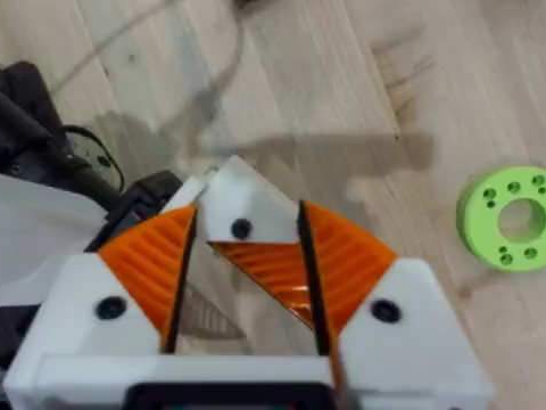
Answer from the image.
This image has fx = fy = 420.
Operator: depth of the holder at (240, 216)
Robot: 20.4 centimetres
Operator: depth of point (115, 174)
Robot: 38.9 centimetres
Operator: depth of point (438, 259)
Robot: 38.7 centimetres
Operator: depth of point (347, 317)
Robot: 12.4 centimetres
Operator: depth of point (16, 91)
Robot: 37.3 centimetres
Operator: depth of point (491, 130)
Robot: 36.9 centimetres
